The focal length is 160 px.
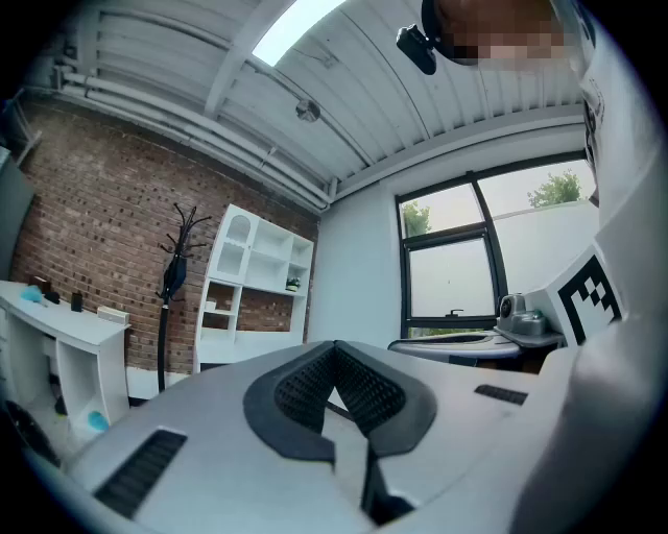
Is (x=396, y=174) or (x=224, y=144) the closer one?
(x=224, y=144)

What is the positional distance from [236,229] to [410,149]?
6.640 feet

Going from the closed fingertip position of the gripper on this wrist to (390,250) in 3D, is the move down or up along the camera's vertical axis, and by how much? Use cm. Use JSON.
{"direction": "up", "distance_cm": 19.9}

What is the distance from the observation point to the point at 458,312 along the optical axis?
1222 millimetres

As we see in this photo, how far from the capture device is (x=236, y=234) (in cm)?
128.3

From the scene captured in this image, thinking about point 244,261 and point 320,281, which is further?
point 320,281

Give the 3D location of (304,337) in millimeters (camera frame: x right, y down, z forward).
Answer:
(-389, 967, 1988)

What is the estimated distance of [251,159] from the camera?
140.3cm

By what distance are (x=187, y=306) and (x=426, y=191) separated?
2.829m

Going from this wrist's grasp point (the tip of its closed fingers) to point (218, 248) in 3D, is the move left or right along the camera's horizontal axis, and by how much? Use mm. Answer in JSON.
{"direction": "left", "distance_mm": 933}

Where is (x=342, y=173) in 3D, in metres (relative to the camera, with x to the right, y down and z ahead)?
(0.132, -1.292, 2.054)

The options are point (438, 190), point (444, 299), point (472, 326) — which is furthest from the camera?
point (438, 190)

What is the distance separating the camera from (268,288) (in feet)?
4.682

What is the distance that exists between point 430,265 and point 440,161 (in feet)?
3.778

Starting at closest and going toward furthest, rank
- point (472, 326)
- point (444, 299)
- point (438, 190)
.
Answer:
point (472, 326) → point (444, 299) → point (438, 190)

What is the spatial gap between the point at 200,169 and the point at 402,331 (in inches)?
106.52

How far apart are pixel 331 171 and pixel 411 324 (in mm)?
2157

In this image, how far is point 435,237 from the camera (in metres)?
1.490

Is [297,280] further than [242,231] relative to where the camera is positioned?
Yes

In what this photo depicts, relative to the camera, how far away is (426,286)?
149.4 centimetres

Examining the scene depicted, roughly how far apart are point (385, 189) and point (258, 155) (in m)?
1.483

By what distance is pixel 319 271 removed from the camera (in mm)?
2188

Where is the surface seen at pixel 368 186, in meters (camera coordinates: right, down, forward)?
(0.479, -1.069, 1.989)

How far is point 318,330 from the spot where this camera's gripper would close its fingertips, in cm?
197.7

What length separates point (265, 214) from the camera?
1.805 metres

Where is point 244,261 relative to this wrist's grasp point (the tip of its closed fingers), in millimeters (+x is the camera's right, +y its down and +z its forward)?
(-775, -86, 1159)

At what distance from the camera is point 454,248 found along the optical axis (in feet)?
4.503
